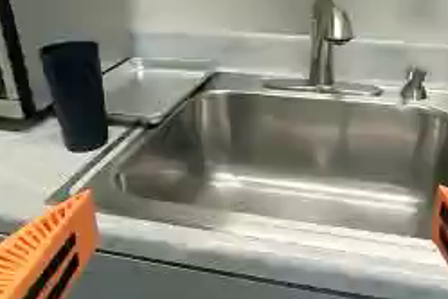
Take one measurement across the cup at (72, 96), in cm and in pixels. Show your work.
True size ≈ 7.6 cm
Opposite edges: (53, 100), (103, 91)
Apparent size = sqrt((103 - 53)^2 + (100 - 91)^2) = 51 px
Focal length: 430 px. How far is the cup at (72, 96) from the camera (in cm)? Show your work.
Distance from the camera = focal length * true size / apparent size = 430 * 7.6 / 51 = 64.1 cm
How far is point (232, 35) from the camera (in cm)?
104.1
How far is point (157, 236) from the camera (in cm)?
52.5
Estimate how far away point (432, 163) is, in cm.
84.7
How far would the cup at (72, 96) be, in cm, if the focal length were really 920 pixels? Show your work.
Distance from the camera = focal length * true size / apparent size = 920 * 7.6 / 51 = 137.1 cm
